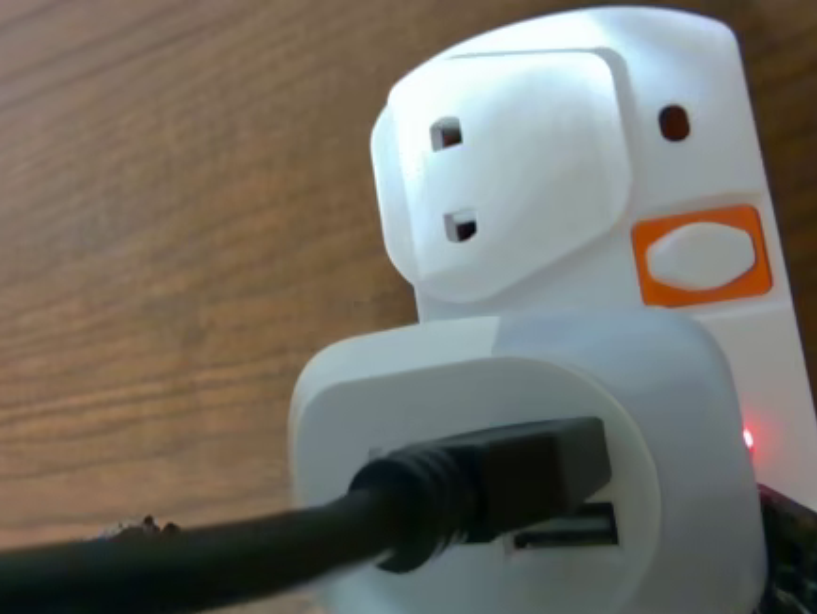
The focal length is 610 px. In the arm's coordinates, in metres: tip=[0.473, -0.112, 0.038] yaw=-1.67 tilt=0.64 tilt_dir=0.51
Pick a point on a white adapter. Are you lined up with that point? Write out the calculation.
White adapter: at (422, 383)
Spot straight below the gripper: (422, 560)
Offset right in the picture: about 0.004 m
Offset up in the picture: about 0.028 m
Picture right, in the arm's axes = (cos(yaw), sin(yaw)) = (cos(-1.67), sin(-1.67)) = (-0.099, -0.995)
Picture up, in the arm's axes = (-sin(yaw), cos(yaw)) = (0.995, -0.099)
Move = offset right * picture right + offset up * picture up = 0.004 * (-0.099, -0.995) + 0.028 * (0.995, -0.099) = (0.027, -0.007) m
New position = tip + move = (0.473, -0.112) + (0.027, -0.007) = (0.500, -0.119) m
Distance to move = sqrt(0.027^2 + (-0.007)^2) = 0.028 m
Lined up (within 0.02 m)? 0.028 >= 0.02, so no
